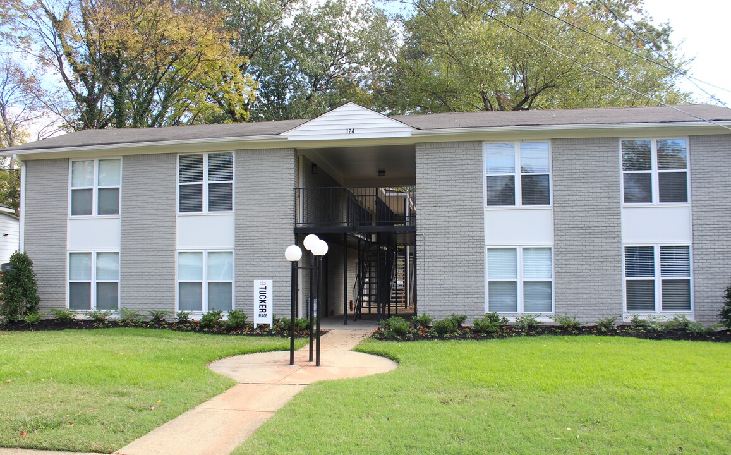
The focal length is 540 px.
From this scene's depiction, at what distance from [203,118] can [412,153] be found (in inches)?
767

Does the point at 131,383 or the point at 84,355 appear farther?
the point at 84,355

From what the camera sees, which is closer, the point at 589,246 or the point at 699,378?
the point at 699,378

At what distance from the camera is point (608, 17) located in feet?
89.7

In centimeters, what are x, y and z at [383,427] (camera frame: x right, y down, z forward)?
(19, 207, 559)

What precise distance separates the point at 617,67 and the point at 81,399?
24.3 m

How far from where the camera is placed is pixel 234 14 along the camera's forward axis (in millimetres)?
30453

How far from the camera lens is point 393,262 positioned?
773 inches

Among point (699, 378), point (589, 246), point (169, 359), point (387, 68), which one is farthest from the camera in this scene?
point (387, 68)

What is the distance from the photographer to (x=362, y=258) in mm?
17750

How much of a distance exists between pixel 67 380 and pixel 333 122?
8199mm

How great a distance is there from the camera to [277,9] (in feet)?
102

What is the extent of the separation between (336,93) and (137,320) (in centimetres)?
2147

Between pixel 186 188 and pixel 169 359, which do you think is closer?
pixel 169 359

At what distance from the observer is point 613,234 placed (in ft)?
41.0

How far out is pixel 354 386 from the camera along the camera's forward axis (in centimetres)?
721

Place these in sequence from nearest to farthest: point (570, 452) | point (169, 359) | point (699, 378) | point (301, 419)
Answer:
point (570, 452) < point (301, 419) < point (699, 378) < point (169, 359)

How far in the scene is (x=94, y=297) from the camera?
14328 millimetres

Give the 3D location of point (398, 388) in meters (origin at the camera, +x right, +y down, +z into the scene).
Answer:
(0.43, 2.10, 7.05)

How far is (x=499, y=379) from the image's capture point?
24.1ft

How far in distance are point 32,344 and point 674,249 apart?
45.6ft

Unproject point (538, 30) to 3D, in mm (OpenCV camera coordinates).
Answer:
(7793, -8859, 24344)

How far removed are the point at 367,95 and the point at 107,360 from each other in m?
25.0
